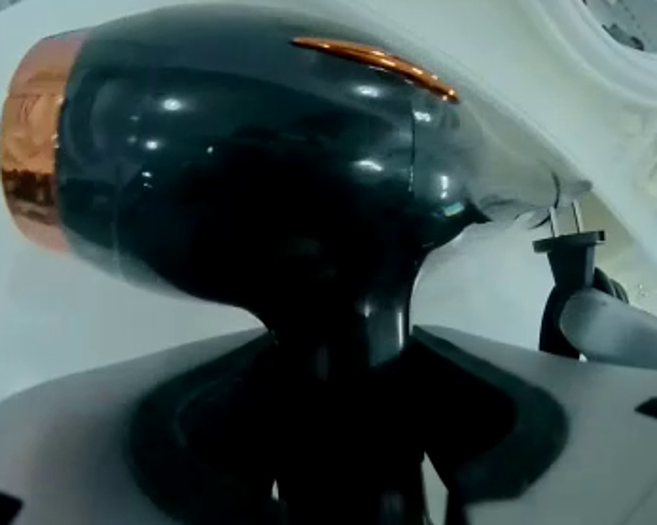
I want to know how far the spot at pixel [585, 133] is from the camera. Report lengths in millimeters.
about 243 mm
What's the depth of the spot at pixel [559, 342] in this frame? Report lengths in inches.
about 4 in
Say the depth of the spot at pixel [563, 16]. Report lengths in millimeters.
about 147 mm
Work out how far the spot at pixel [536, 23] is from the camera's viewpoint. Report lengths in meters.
about 0.17 m
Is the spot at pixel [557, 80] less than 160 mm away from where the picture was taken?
nope
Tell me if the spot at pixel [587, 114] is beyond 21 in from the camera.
nope
